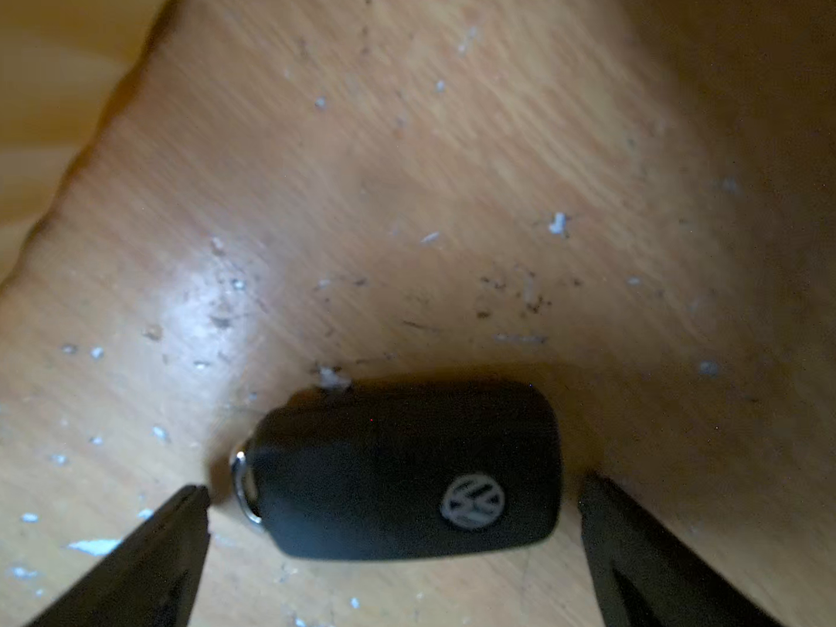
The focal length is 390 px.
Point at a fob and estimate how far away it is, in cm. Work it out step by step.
Location: (407, 471)
Edge pixels: (234, 481), (561, 462)
Size in the image = √((561 - 234)² + (481 - 462)²) = 328 px
Real size ≈ 7.0 cm
Depth = focal length · real size / size in the image = 390 · 7.0 / 328 = 8.3 cm
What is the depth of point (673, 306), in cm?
8.2
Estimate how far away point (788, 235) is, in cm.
7.8
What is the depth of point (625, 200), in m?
0.077
